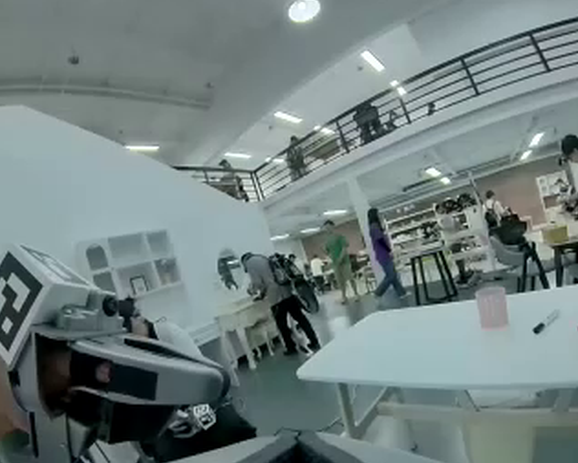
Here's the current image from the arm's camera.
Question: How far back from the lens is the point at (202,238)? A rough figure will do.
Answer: 142 inches

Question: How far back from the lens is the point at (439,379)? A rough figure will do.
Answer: 19 inches

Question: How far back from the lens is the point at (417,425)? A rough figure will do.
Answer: 48 inches

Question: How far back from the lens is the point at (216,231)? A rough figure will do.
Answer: 153 inches

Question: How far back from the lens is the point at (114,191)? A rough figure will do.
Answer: 113 inches

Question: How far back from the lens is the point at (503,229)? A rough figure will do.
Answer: 154 inches

